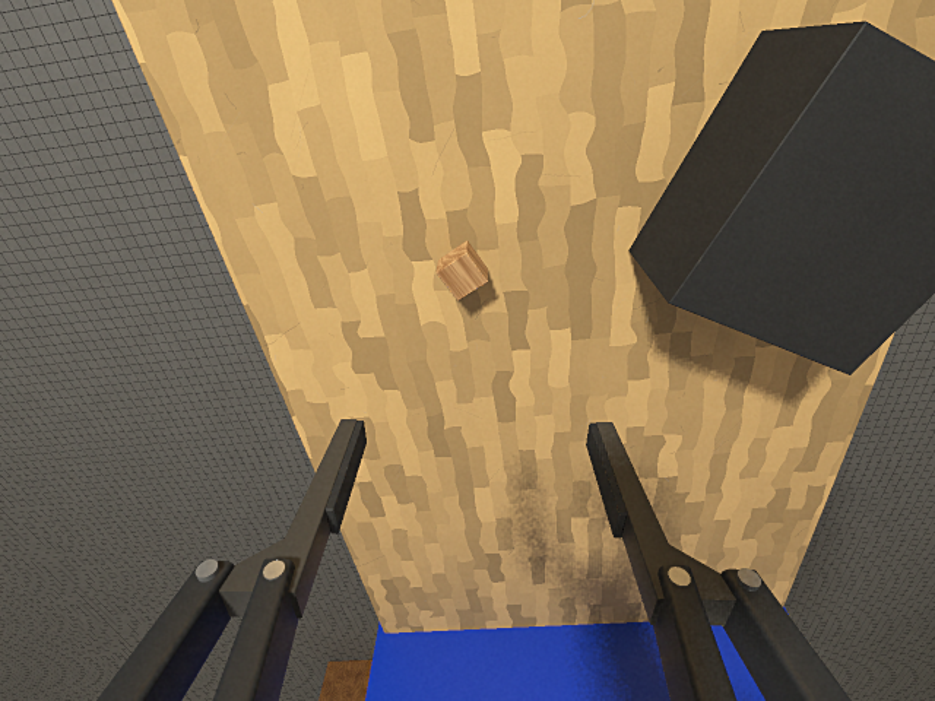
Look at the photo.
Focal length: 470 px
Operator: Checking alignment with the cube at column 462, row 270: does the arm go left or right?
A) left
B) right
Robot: A)
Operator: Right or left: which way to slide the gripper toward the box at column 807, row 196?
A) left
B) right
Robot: B)
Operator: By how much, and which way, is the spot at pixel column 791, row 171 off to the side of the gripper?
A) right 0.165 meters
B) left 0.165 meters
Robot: A)
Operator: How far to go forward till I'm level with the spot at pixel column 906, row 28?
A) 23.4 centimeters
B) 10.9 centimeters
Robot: A)
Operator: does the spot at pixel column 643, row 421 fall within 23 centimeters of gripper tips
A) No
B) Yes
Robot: A)
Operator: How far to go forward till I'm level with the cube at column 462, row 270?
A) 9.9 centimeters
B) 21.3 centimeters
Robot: B)
